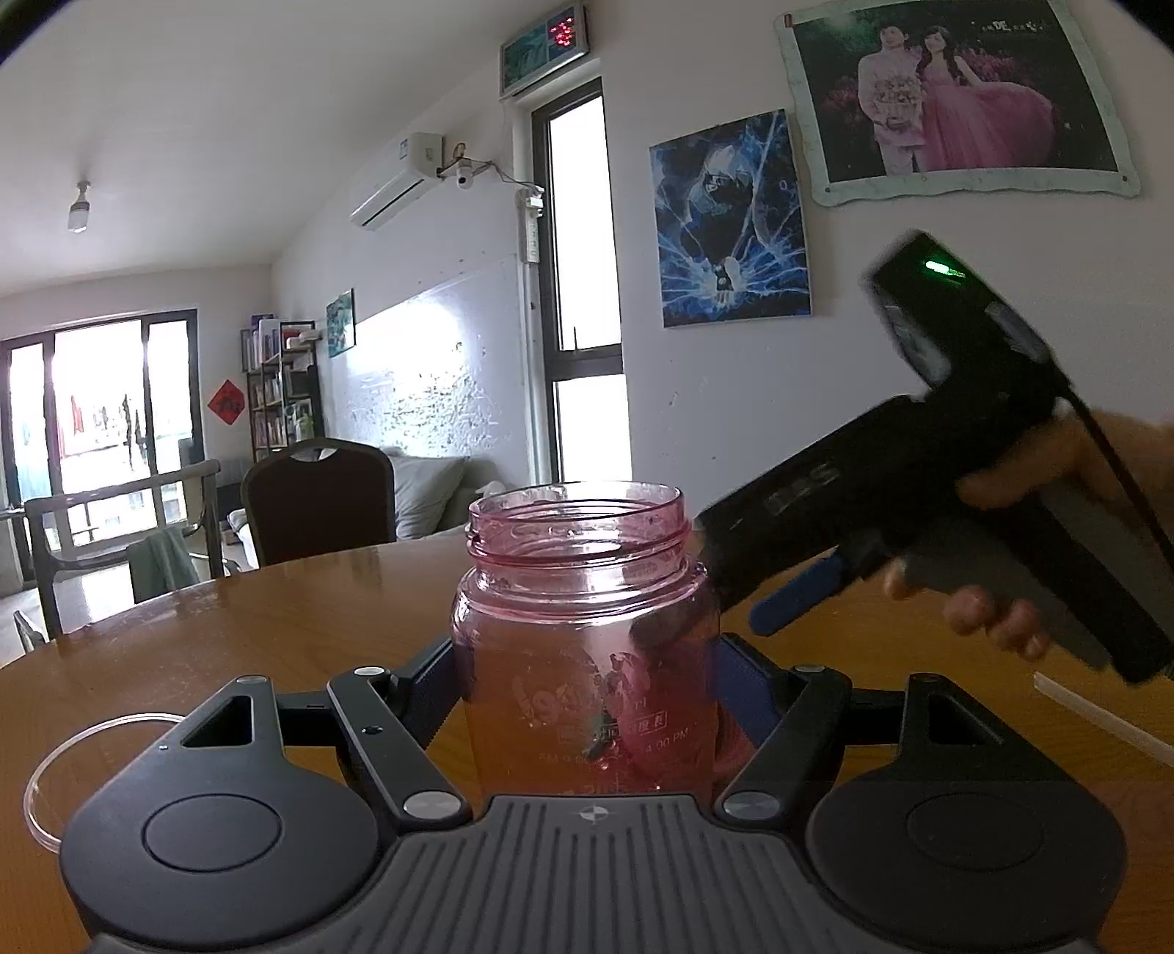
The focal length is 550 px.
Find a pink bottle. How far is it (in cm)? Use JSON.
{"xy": [585, 614], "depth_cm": 11.6}
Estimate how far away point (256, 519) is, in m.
1.155
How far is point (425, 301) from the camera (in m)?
2.428
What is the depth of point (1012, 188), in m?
0.743
